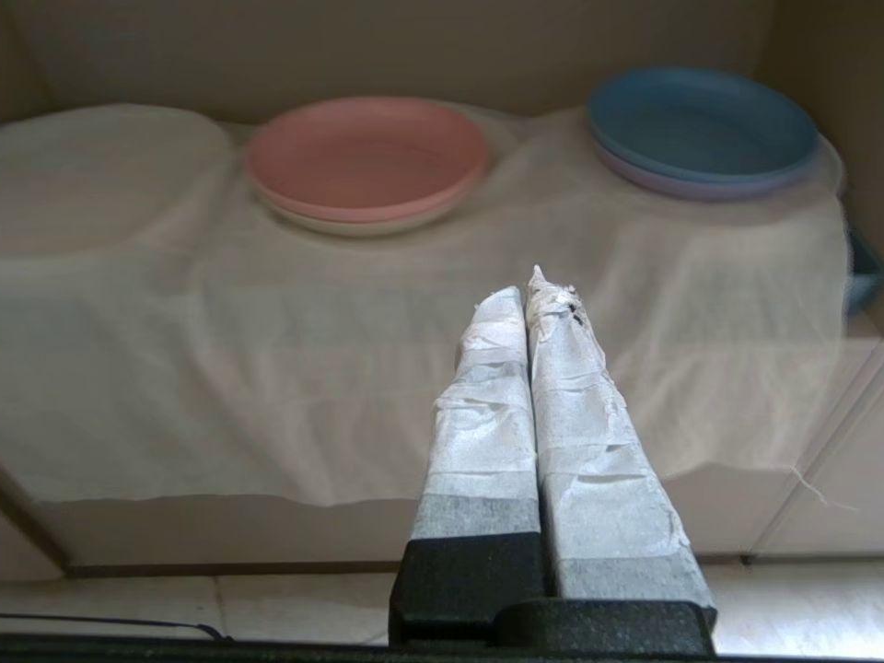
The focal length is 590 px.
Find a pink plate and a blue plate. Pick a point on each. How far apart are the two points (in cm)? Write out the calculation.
Pink plate: at (367, 157), depth ~ 50.3 cm
Blue plate: at (703, 125), depth ~ 53.2 cm
Offset in the image plane ~ 30.0 cm
Depth offset = 53.2 - 50.3 = 2.9 cm
Total distance = sqrt(offset in the image plane**2 + depth offset**2) = sqrt(30.0**2 + 2.9**2) = 30.1 cm
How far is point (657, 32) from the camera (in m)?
0.607
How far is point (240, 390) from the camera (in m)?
0.448
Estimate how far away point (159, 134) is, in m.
0.534
